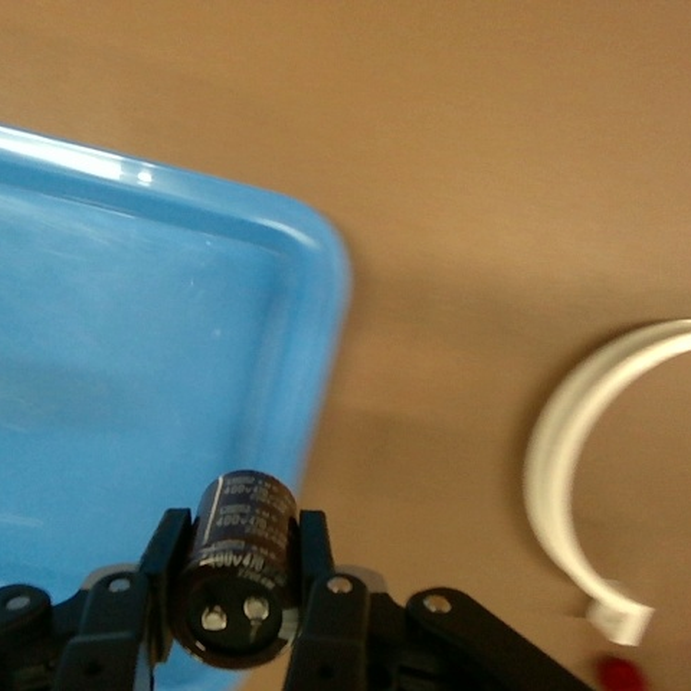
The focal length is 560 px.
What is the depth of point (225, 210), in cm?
23.7
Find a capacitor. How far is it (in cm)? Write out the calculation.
Location: (236, 569)
Edges: (184, 562), (298, 577)
Apparent size = √((298 - 184)² + (577 - 562)²) = 115 px
True size ≈ 2.6 cm
Depth = focal length · true size / apparent size = 560 · 2.6 / 115 = 12.7 cm
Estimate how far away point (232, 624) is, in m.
0.122
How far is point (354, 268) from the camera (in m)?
0.272
